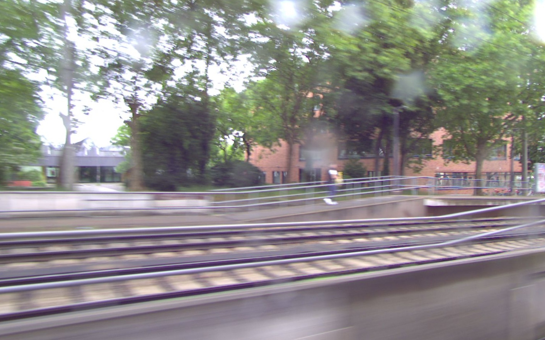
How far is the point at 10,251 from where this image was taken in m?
6.48

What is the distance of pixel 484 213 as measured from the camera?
20.7 metres

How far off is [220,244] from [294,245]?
1.81 m

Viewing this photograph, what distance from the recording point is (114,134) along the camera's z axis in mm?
45142

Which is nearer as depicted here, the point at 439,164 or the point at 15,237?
the point at 15,237

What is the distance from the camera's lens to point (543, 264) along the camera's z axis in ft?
11.6

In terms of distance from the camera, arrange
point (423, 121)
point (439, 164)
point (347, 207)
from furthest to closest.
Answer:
point (439, 164) → point (423, 121) → point (347, 207)

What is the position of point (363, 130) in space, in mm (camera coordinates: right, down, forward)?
(6101, -2549, 26400)

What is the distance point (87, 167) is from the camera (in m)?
57.1

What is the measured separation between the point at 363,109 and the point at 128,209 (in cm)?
1601

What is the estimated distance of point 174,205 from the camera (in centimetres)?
1302

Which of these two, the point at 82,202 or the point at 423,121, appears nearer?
the point at 82,202

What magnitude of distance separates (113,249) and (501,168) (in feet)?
195

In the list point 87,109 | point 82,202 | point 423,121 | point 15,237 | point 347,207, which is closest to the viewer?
point 15,237

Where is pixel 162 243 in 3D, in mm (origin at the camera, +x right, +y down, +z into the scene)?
(-2430, 1552, 8163)

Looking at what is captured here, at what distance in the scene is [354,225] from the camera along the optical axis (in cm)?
1355

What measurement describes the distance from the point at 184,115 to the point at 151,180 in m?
5.05

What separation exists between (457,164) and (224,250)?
47658 millimetres

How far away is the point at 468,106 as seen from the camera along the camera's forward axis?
74.2 ft

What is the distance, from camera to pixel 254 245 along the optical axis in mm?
9043

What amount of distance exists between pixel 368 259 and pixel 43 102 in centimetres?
2905

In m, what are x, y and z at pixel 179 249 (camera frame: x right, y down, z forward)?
(-2.03, 1.67, 8.11)
